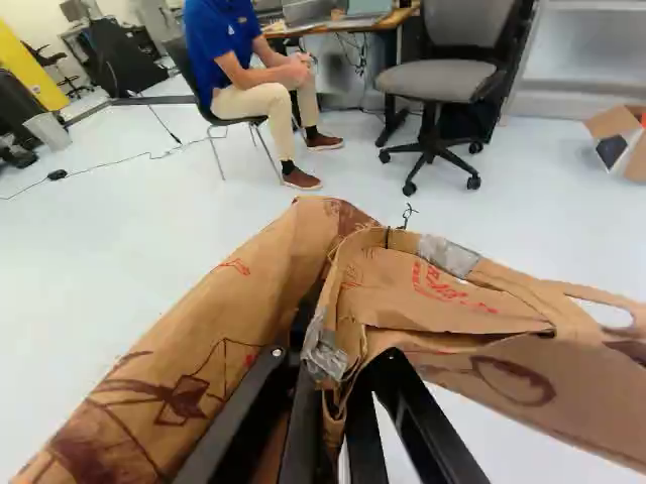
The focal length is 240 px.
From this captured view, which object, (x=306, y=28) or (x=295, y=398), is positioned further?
(x=306, y=28)

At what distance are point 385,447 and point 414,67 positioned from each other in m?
1.676

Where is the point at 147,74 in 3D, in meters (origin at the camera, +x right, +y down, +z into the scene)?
(-3.240, -3.171, 4.161)

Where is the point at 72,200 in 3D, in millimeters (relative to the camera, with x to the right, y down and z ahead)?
(-2395, -491, 2173)

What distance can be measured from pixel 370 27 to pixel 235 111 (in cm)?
80.2

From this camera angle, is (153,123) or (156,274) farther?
(153,123)

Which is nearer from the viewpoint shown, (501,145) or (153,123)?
(501,145)

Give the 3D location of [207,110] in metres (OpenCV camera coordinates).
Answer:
(-0.693, -0.800, 1.339)

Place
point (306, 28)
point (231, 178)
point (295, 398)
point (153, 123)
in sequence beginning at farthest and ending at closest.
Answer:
point (153, 123) → point (231, 178) → point (306, 28) → point (295, 398)

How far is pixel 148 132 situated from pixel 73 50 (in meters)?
5.382

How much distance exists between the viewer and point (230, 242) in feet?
4.702

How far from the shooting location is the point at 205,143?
2.354 metres

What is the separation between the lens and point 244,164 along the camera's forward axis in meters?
1.968

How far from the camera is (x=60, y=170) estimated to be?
2.619m

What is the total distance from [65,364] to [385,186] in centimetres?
191.6

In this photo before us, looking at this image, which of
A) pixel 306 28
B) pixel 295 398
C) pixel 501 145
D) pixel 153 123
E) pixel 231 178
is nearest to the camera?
pixel 295 398

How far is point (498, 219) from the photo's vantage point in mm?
1201

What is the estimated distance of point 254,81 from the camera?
1.175 m

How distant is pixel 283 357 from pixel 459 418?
2.957 ft

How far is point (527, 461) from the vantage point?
0.663 metres

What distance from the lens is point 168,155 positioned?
7.705ft

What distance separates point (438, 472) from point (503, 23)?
1624mm

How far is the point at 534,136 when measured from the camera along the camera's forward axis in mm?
1567
